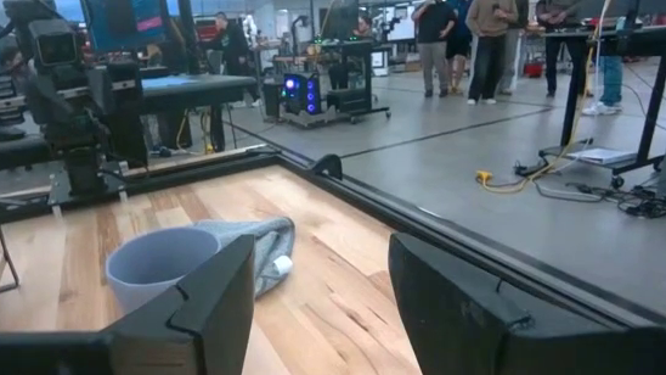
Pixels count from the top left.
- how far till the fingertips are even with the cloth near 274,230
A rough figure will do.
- Roughly 36 cm ahead of the tips.
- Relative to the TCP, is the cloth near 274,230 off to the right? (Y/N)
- N
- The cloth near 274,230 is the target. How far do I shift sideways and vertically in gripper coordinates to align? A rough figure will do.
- Go 2 cm to the left and 18 cm down.
